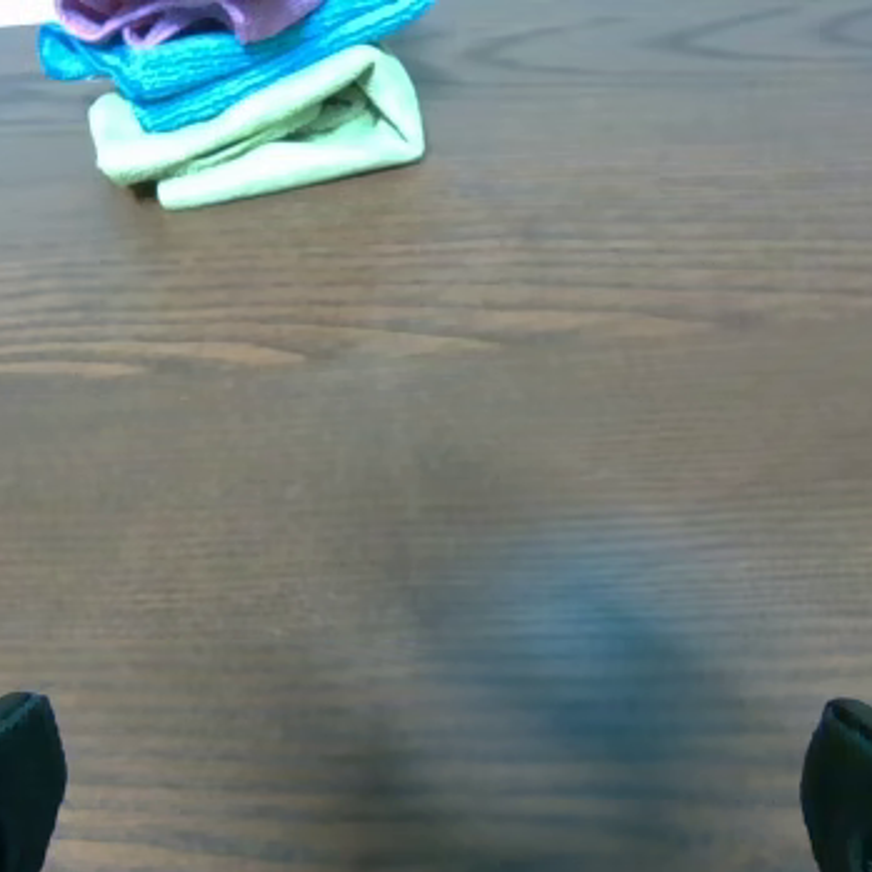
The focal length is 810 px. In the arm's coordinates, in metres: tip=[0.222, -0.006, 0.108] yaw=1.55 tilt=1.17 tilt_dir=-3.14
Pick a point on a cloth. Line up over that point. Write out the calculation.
Cloth: at (328, 126)
Where the gripper would land: below the picture
Error right in the picture ~ -0.053 m
Error up in the picture ~ 0.336 m
Picture right, in the arm's axes = (cos(yaw), sin(yaw)) = (cos(1.55), sin(1.55)) = (0.021, 1.000)
Picture up, in the arm's axes = (-sin(yaw), cos(yaw)) = (-1.000, 0.021)
Move = error right * picture right + error up * picture up = -0.053 * (0.021, 1.000) + 0.336 * (-1.000, 0.021) = (-0.337, -0.046) m
New position = tip + move = (0.222, -0.006) + (-0.337, -0.046) = (-0.115, -0.052) m
Distance to move = sqrt((-0.337)**2 + (-0.046)**2) = 0.340 m
Lined up to begin with (within 0.02 m)? 0.340 >= 0.02, so no
